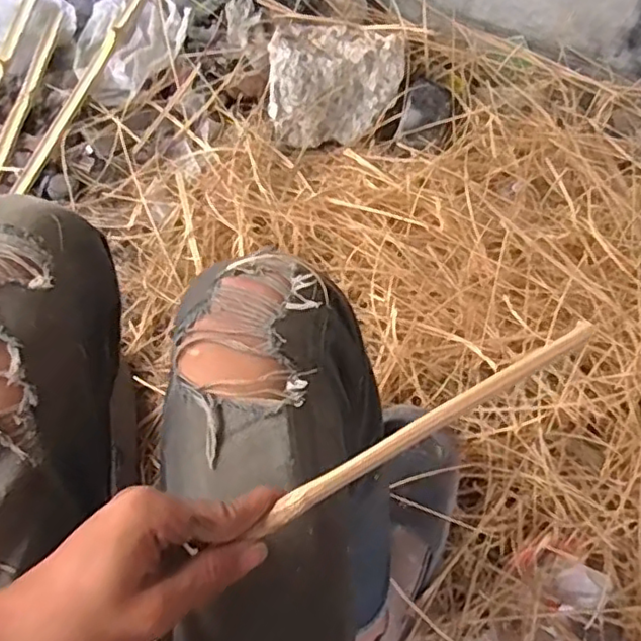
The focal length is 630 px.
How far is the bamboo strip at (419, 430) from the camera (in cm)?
35.2
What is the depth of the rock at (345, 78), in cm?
103.0
